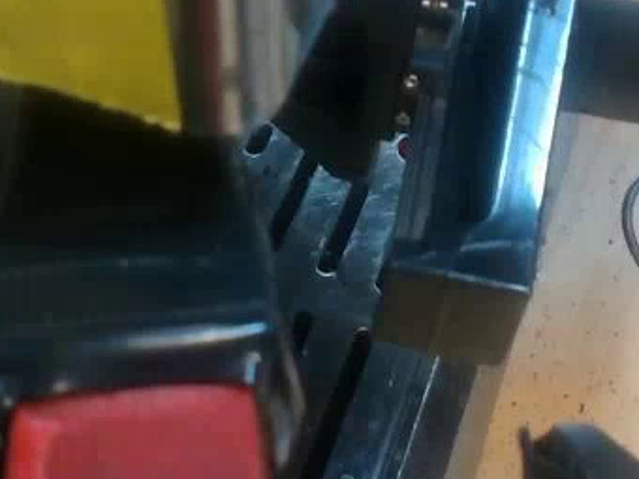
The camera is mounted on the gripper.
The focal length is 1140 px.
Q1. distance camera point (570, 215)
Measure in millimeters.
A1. 378 millimeters

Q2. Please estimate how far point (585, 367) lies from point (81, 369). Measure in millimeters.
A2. 273 millimeters

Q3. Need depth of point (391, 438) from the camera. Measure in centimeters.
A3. 26.3 centimeters

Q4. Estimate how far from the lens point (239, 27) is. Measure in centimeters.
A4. 8.1 centimeters

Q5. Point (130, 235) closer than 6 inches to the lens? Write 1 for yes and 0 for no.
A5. 1

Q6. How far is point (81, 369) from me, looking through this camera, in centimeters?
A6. 8.7 centimeters

